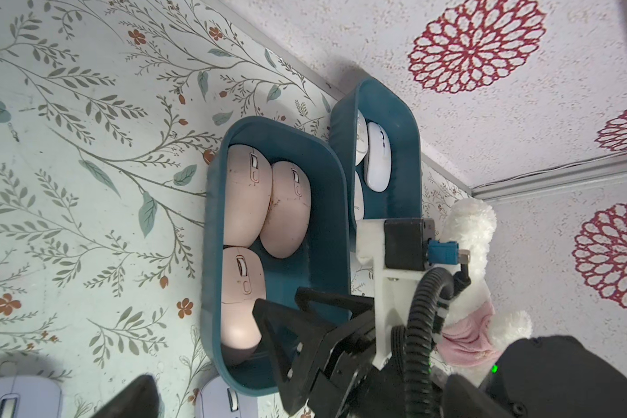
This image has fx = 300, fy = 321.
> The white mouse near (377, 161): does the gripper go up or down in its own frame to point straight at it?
Down
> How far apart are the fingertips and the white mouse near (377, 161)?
Approx. 0.438m
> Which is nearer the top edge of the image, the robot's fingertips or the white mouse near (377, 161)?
The white mouse near (377, 161)
